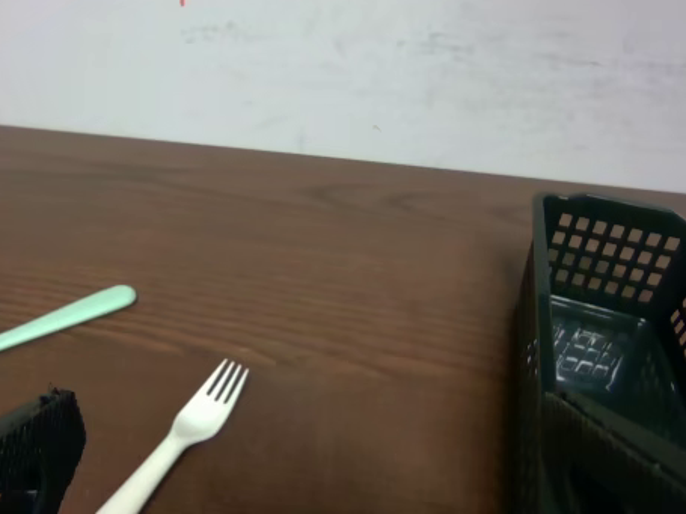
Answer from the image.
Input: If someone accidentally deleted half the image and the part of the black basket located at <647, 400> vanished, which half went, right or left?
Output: Right.
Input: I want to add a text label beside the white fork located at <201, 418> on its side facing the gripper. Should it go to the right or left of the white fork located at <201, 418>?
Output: Right.
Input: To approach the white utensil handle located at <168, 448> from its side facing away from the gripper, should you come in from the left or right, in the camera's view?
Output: Left.
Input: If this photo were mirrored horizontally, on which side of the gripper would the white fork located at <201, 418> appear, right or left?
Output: Right.
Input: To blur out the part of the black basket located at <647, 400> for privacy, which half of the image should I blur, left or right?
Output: Right.
